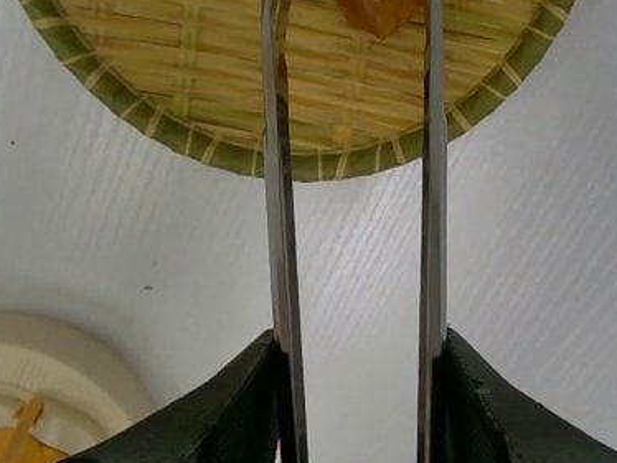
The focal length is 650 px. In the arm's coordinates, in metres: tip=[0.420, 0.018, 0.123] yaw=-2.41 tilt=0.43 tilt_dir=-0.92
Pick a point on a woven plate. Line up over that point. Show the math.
Woven plate: pixel (144, 48)
Spot straight below the gripper: (351, 186)
Gap right in the picture ≈ -0.065 m
Gap up in the picture ≈ 0.052 m
Picture right, in the arm's axes = (cos(yaw), sin(yaw)) = (cos(-2.41), sin(-2.41)) = (-0.744, -0.668)
Picture up, in the arm's axes = (-sin(yaw), cos(yaw)) = (0.668, -0.744)
Move = gap right × picture right + gap up × picture up = -0.065 × (-0.744, -0.668) + 0.052 × (0.668, -0.744) = (0.083, 0.005) m
New position = tip + move = (0.420, 0.018) + (0.083, 0.005) = (0.503, 0.023) m
Length of the move = √(0.083² + 0.005²) = 0.083 m
Lined up to begin with (within 0.02 m)? 0.083 ≥ 0.02, so no
